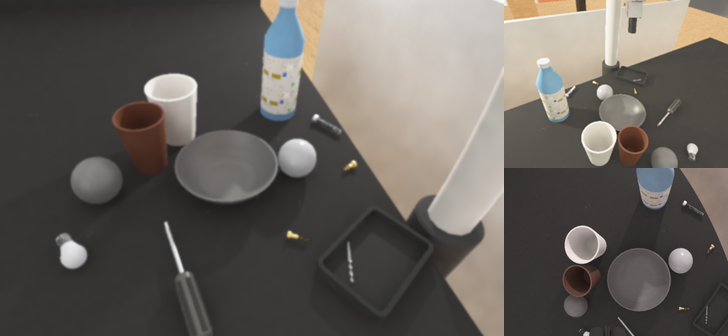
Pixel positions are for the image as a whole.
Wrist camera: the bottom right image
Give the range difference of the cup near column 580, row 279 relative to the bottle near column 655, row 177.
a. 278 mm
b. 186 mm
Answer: b
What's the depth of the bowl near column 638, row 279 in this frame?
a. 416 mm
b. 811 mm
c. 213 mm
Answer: a
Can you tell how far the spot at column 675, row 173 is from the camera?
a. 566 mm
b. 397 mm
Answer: b
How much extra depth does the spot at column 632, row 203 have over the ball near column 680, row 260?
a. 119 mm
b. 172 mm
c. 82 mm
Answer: c
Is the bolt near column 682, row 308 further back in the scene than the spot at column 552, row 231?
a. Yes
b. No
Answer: b
